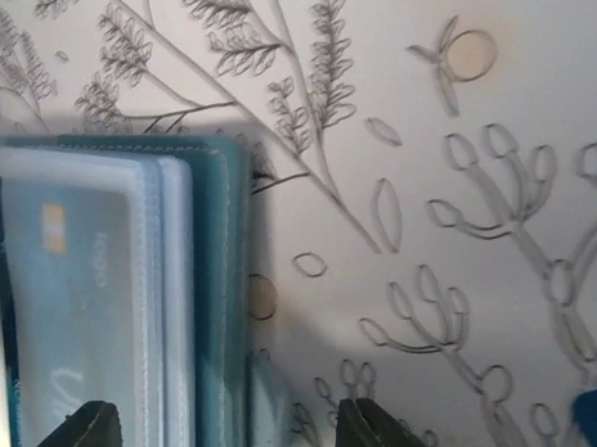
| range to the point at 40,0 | 13.1 centimetres |
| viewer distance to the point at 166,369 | 10.5 centimetres |
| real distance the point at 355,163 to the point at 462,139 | 1.7 centimetres |
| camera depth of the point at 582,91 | 7.5 centimetres |
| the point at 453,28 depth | 8.2 centimetres |
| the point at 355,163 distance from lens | 9.2 centimetres |
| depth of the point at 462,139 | 8.3 centimetres |
